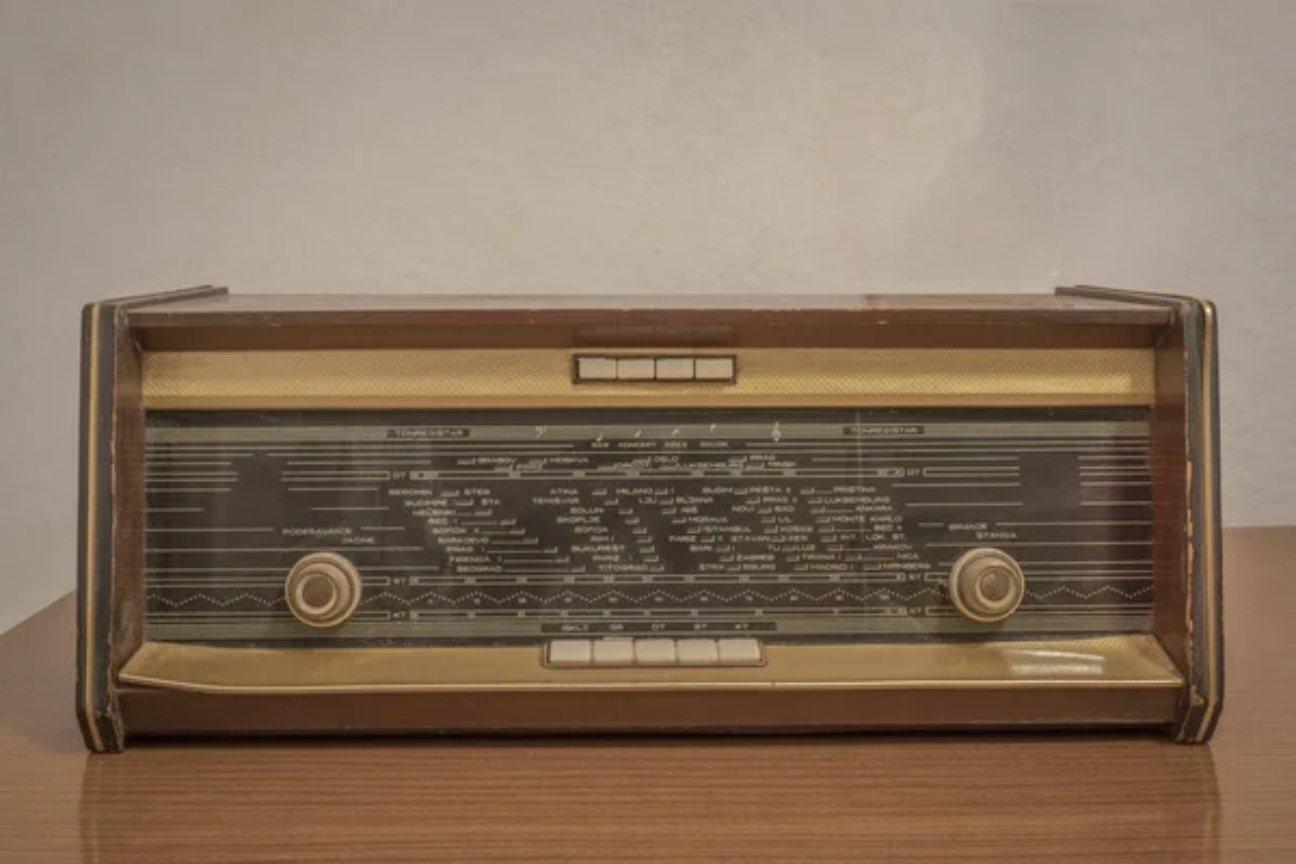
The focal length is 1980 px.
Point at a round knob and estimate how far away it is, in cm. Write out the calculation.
Position in the image: (988, 586)
Endpoints: (951, 571), (1020, 601)
Size in the image = √((1020 − 951)² + (601 − 571)²) = 75 px
Physical size ≈ 3.9 cm
Distance = focal length × physical size / size in the image = 1980 × 3.9 / 75 = 103.0 cm
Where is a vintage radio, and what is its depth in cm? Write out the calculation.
Position in the image: (646, 513)
Endpoints: (85, 521), (1217, 513)
Size in the image = √((1217 − 85)² + (521 − 513)²) = 1132 px
Physical size ≈ 58.8 cm
Distance = focal length × physical size / size in the image = 1980 × 58.8 / 1132 = 102.8 cm
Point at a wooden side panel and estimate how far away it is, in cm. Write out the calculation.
Position in the image: (111, 513)
Endpoints: (98, 750), (119, 301)
Size in the image = √((119 − 98)² + (750 − 301)²) = 449 px
Physical size ≈ 22.6 cm
Distance = focal length × physical size / size in the image = 1980 × 22.6 / 449 = 99.7 cm
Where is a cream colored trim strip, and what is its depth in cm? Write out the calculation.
Position in the image: (778, 670)
Endpoints: (122, 670), (1176, 670)
Size in the image = 1176 − 122 = 1054 px
Physical size ≈ 54.3 cm
Distance = focal length × physical size / size in the image = 1980 × 54.3 / 1054 = 102.0 cm
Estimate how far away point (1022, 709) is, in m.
1.018
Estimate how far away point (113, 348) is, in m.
0.992
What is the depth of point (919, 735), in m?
1.028
